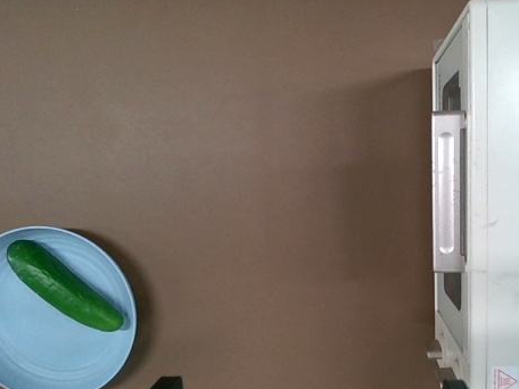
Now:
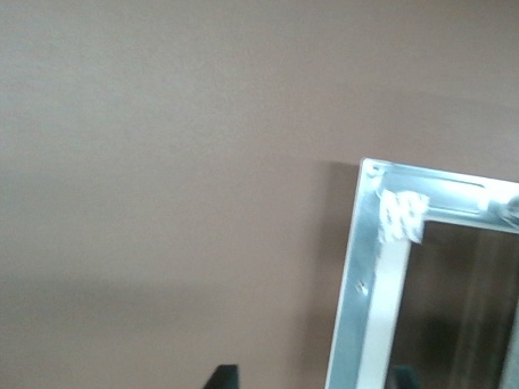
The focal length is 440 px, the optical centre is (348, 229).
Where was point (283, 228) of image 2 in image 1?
[263, 127]
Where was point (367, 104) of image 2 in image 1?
[298, 43]
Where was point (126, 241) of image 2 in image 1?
[176, 150]
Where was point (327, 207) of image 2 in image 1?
[286, 110]
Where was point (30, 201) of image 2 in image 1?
[123, 136]
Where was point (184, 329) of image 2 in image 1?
[216, 197]
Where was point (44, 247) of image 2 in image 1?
[134, 160]
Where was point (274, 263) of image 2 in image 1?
[261, 149]
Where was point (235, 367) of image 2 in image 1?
on the gripper
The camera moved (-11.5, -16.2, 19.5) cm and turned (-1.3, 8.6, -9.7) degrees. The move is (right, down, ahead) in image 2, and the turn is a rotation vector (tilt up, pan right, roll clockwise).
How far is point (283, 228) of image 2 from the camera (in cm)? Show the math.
In image 1: (263, 127)
Lens distortion: small
With the camera's turn undone = (263, 127) rotated by (1.3, -8.6, 9.7) degrees = (212, 93)
Disparity in y = 93 - 228 = -135 px
Pixels from centre = 93 - 229 = -136 px
Depth = (focal length * move down - pixels from centre * move ahead) / disparity = (440 * (-16.2) - (-136) * 19.5) / (-135) = (-7128 - (-2652)) / (-135) = -4476 / (-135) = 33.2 cm
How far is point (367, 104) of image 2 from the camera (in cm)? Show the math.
In image 1: (298, 43)
Lens distortion: small
With the camera's turn undone = (298, 43) rotated by (1.3, -8.6, 9.7) degrees = (263, 15)
Disparity in x = 263 - 367 = -104 px
Pixels from centre = 263 - 348 = -85 px
Depth = (focal length * move right - pixels from centre * move ahead) / disparity = (440 * (-11.5) - (-85) * 19.5) / (-104) = (-5060 - (-1657.5)) / (-104) = -3402.5 / (-104) = 32.7 cm
